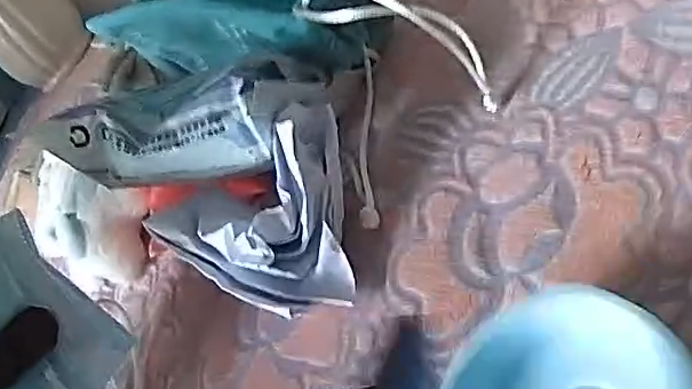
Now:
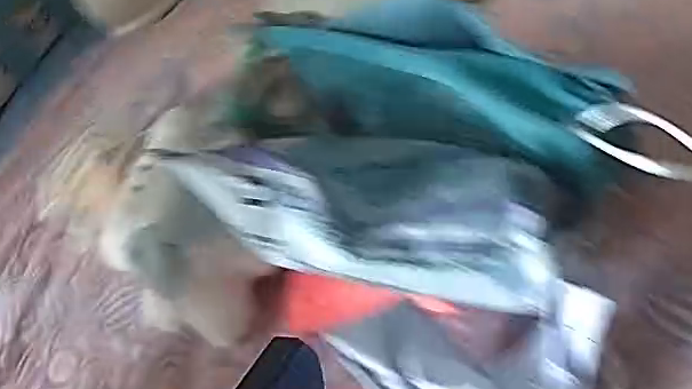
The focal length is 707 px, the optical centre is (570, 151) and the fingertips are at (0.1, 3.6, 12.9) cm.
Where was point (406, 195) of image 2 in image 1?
[171, 99]
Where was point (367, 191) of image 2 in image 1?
[149, 107]
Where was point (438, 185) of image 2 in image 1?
[199, 86]
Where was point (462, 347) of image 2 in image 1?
[237, 206]
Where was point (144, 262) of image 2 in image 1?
[59, 238]
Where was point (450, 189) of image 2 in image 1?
[203, 85]
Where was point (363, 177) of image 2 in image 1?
[157, 101]
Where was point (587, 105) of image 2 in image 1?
out of view
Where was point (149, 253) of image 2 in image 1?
[59, 229]
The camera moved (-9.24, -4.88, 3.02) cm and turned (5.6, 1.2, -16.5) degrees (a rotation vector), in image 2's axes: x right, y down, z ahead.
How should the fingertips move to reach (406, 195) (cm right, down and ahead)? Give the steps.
Match in image 1: (171, 99)
Lens distortion: too large to triangulate
Estimated depth ≈ 18.9 cm
Right of the camera = (x − centre x) × depth / focal length = (406 − 570) × 18.9 / 707 = -4.4 cm
Down from the camera = (y − centre y) × depth / focal length = (195 − 151) × 18.9 / 707 = 1.2 cm
From the fingertips = (right, down, depth) − fingertips = (-4.4, 1.2, 18.9) − (0.1, 3.6, 12.9) = (-4.5, -2.4, 6.0) cm
Between the fingers? no
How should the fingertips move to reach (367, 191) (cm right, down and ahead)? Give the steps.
Match in image 1: (149, 107)
Lens distortion: too large to triangulate
Estimated depth ≈ 19.1 cm
Right of the camera ≈ -5.7 cm
Down from the camera ≈ 1.1 cm
From the fingertips = (right, down, depth) − fingertips = (-5.7, 1.1, 19.1) − (0.1, 3.6, 12.9) = (-5.8, -2.5, 6.2) cm
Between the fingers? no
